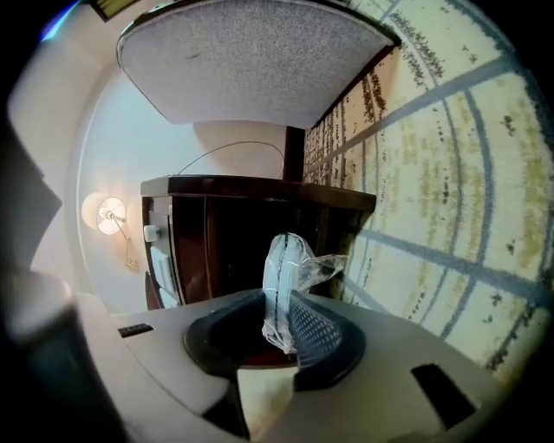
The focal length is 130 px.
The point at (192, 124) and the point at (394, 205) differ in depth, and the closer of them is the point at (394, 205).
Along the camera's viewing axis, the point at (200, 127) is 615 mm out.
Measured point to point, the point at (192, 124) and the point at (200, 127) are 67 mm apart.
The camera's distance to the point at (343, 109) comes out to 300 mm.
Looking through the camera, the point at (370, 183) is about 230 mm away.
